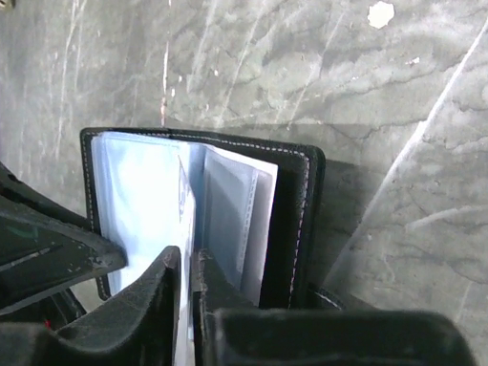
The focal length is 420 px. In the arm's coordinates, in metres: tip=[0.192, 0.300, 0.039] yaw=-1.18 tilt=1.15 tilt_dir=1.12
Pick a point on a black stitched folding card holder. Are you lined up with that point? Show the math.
Black stitched folding card holder: at (191, 189)
Going straight down, the gripper lands at: (239, 249)
Error right in the picture ≈ -0.028 m
Error up in the picture ≈ 0.021 m
Picture right, in the arm's axes = (cos(yaw), sin(yaw)) = (cos(-1.18), sin(-1.18)) = (0.381, -0.925)
Picture up, in the arm's axes = (-sin(yaw), cos(yaw)) = (0.925, 0.381)
Move = error right * picture right + error up * picture up = -0.028 * (0.381, -0.925) + 0.021 * (0.925, 0.381) = (0.009, 0.034) m
Goal = tip + move = (0.192, 0.300) + (0.009, 0.034) = (0.201, 0.334) m
Distance to move = sqrt(0.009^2 + 0.034^2) = 0.035 m
Lined up (within 0.02 m)? 0.035 >= 0.02, so no
